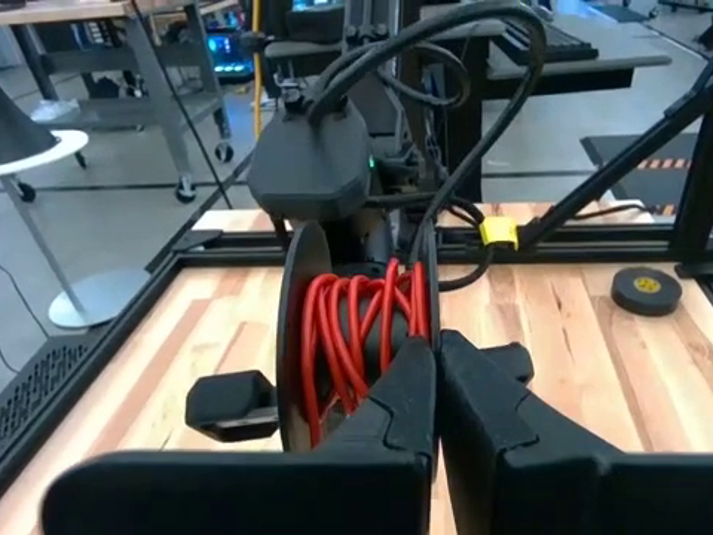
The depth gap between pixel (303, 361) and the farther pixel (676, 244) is 1.6 feet.
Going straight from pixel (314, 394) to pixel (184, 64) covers 11.2 feet.
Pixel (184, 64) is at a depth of 10.2 feet.
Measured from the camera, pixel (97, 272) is 7.3 feet away.
